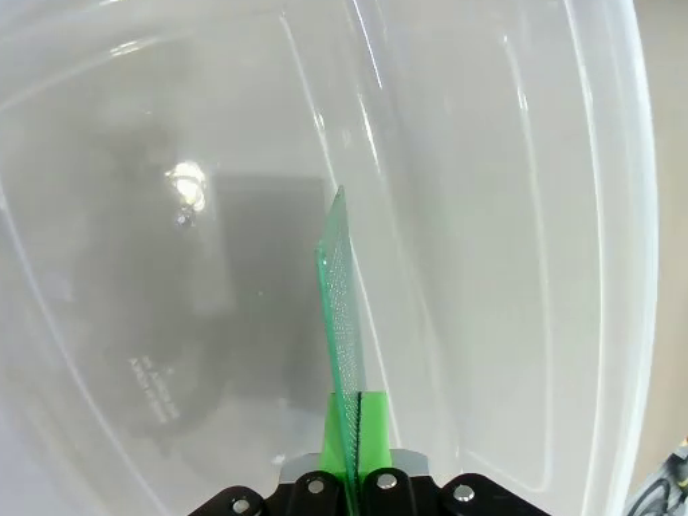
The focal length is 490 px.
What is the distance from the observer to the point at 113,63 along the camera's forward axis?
0.141m

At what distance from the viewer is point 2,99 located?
0.128m

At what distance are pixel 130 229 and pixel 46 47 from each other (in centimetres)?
7.1

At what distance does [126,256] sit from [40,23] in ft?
0.290

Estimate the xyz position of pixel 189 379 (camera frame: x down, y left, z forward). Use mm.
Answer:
(47, 60, 178)

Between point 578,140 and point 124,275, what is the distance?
153 mm

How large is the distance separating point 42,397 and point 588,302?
0.649ft

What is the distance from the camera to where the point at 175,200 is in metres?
0.161

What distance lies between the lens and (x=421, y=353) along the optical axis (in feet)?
0.722

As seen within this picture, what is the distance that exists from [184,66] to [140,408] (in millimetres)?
128

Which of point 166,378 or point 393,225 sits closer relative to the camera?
point 166,378

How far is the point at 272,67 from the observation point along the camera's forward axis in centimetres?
16.4

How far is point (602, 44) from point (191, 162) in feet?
0.435

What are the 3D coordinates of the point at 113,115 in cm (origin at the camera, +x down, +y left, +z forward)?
(-4.8, 7.7, 14.6)

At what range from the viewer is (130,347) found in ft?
0.545

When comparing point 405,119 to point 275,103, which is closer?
point 275,103

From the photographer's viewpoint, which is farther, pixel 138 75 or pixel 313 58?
pixel 313 58

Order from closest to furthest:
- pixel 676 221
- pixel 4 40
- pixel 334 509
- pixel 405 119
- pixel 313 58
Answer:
pixel 334 509, pixel 4 40, pixel 313 58, pixel 405 119, pixel 676 221

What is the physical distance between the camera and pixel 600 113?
0.111 m

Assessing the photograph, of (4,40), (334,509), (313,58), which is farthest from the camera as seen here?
(313,58)

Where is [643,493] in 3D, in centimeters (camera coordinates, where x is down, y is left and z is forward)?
(43.1, -56.0, 70.8)

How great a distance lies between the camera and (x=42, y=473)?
16.0 cm

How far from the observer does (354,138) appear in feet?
0.597
